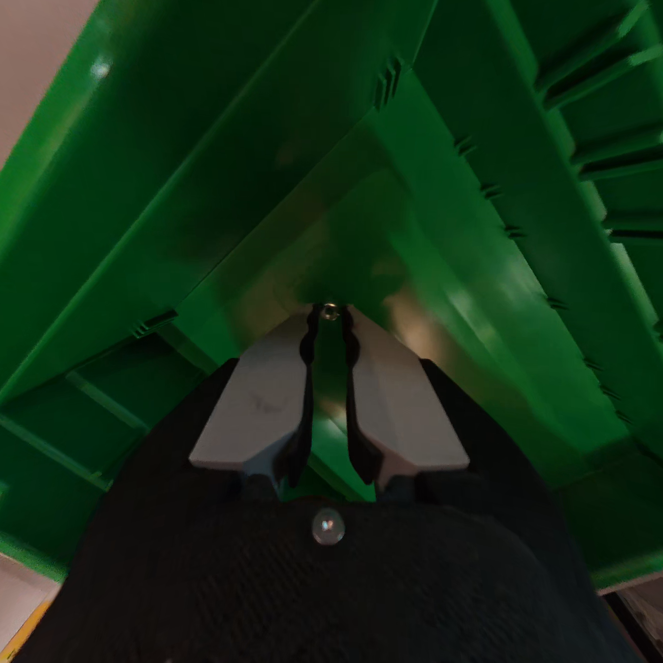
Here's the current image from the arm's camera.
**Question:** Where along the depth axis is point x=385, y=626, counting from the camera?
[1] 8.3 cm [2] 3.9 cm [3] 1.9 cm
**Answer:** 2

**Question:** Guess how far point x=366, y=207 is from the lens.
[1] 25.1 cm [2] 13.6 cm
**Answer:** 2

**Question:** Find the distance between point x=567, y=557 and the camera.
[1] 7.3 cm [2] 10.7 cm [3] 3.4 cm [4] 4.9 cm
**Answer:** 4

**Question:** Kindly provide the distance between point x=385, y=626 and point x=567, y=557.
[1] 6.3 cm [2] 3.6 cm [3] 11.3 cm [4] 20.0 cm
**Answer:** 2

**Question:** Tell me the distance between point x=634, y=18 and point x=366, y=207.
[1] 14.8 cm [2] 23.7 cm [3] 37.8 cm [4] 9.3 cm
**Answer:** 4

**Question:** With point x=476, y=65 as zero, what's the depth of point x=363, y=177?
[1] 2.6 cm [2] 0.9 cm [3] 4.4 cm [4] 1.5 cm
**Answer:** 3

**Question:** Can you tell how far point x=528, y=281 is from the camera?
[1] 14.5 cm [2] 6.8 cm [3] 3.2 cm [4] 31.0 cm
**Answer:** 1

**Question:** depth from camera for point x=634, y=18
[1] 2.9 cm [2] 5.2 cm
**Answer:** 2

